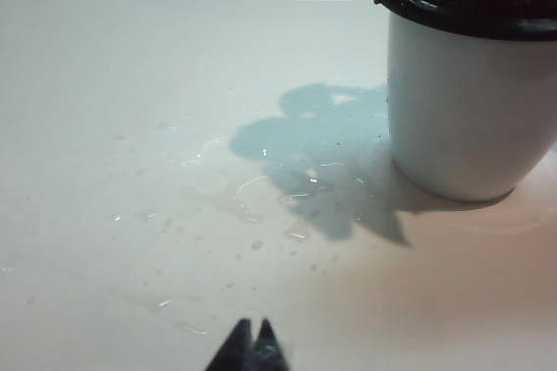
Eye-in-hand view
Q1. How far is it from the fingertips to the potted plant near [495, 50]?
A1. ~17.3 cm

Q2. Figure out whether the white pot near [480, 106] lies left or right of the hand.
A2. Right

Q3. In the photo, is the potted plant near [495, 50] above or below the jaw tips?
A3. Above

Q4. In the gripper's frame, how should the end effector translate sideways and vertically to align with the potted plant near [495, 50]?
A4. Right 9.9 cm, then up 2.4 cm

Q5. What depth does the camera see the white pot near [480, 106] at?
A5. ~23.2 cm

